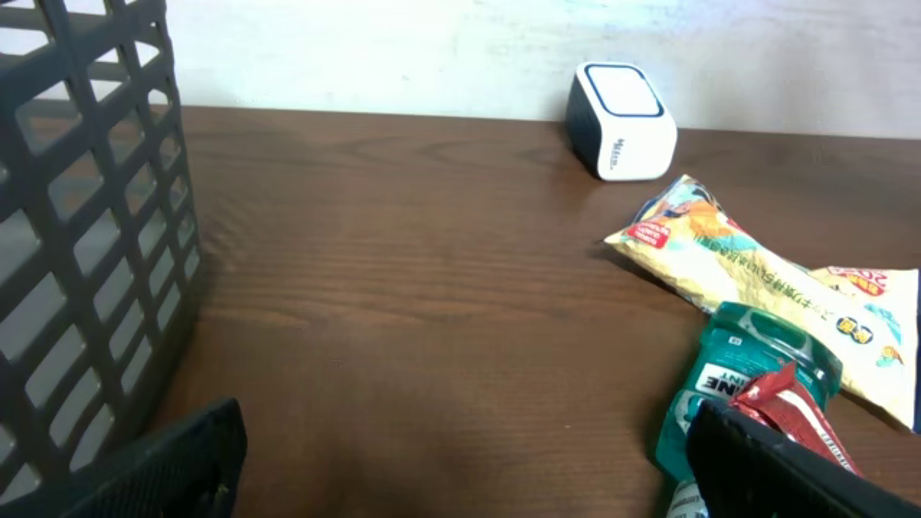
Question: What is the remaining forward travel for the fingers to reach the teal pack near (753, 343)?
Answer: It's 15.4 cm.

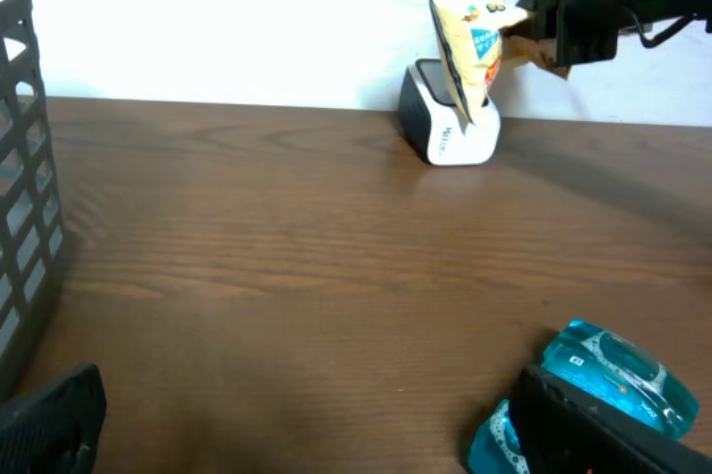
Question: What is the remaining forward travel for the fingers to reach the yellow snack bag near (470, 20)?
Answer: It's 35.4 cm.

